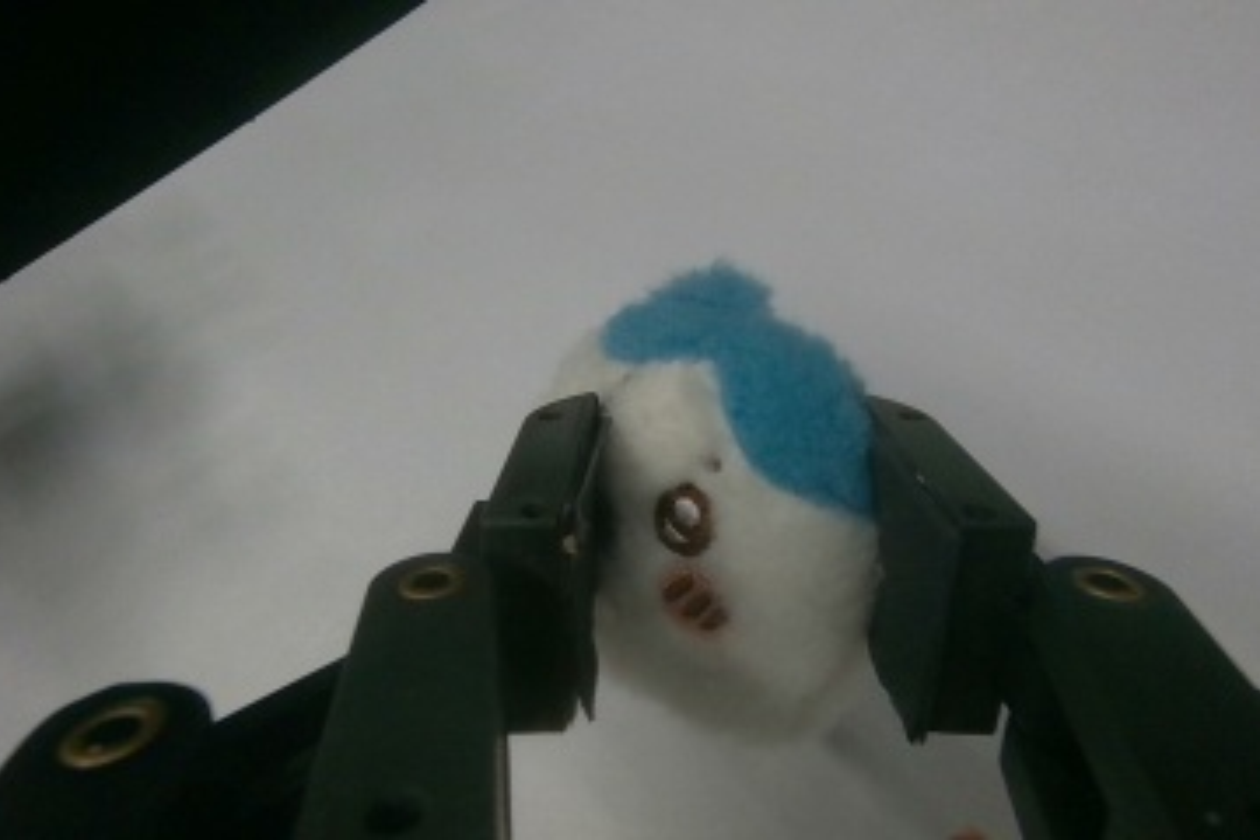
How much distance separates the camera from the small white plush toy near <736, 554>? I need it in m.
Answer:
0.09 m, roughly.
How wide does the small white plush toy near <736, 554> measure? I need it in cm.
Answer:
It measures about 3 cm.
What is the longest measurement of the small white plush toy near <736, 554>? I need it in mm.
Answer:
Looks like 65 mm.
